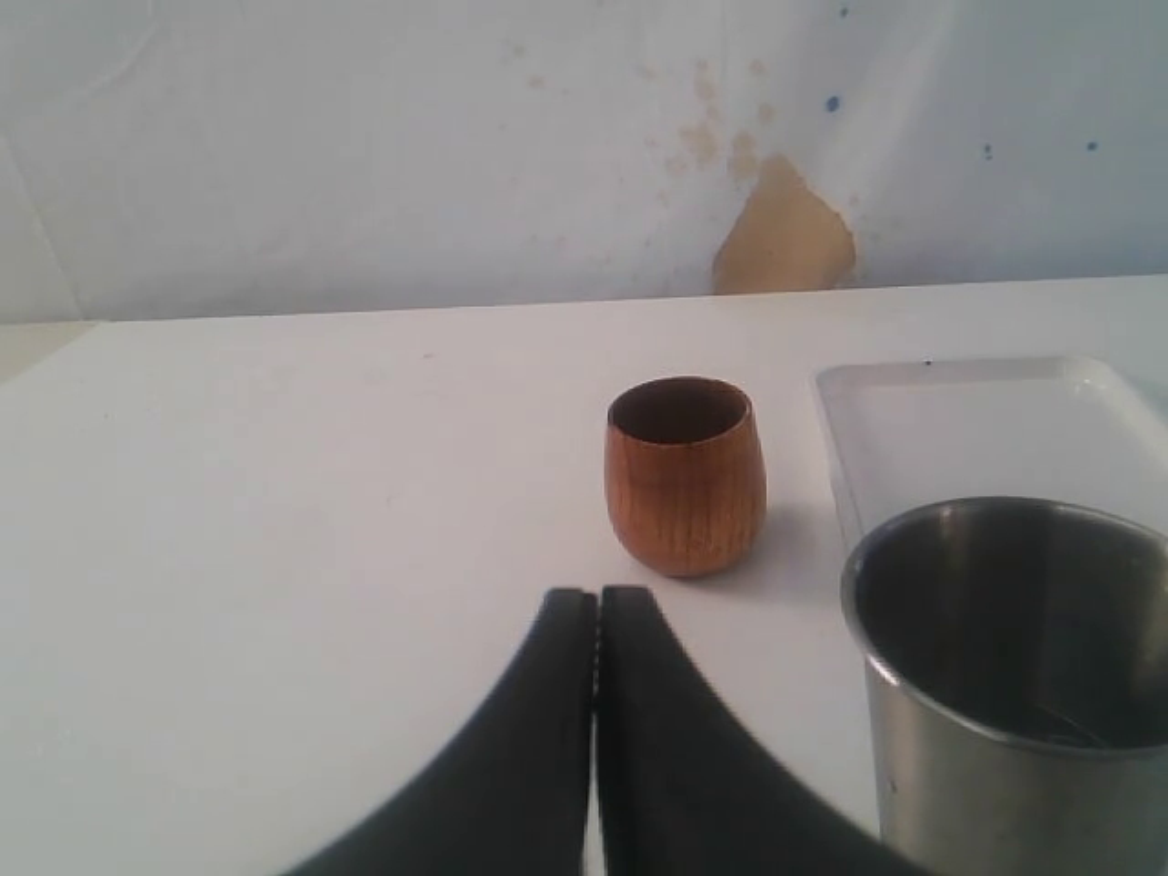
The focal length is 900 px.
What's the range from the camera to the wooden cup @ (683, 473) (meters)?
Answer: About 0.382 m.
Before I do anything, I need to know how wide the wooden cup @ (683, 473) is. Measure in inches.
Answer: 2.8 in, roughly.
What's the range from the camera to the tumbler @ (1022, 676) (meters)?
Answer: Estimated at 0.281 m.
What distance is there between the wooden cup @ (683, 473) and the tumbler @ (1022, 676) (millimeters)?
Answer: About 147 mm, straight-line.
